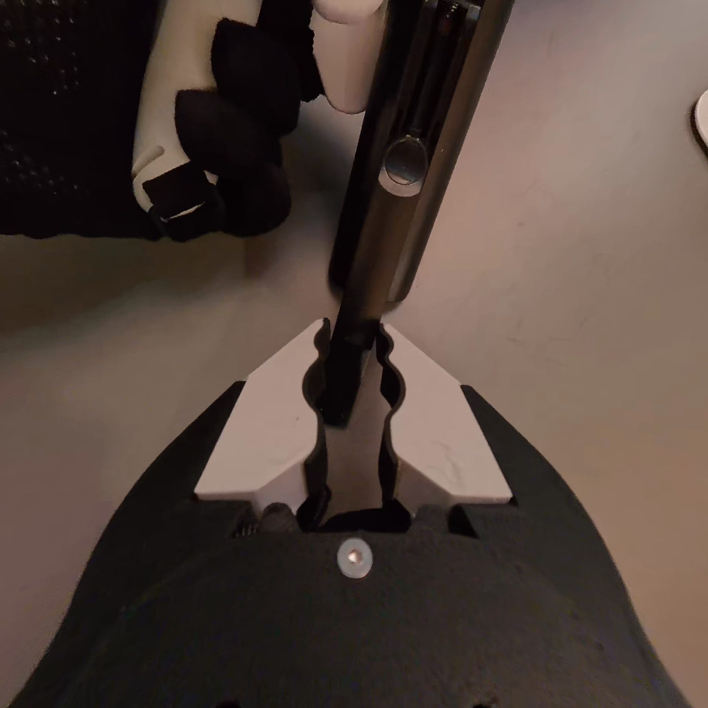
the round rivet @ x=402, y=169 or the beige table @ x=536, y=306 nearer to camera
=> round rivet
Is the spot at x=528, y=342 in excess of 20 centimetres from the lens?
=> no
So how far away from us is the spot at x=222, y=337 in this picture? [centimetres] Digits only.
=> 14.9
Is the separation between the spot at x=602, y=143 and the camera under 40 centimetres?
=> yes
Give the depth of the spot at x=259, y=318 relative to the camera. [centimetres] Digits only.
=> 15.2
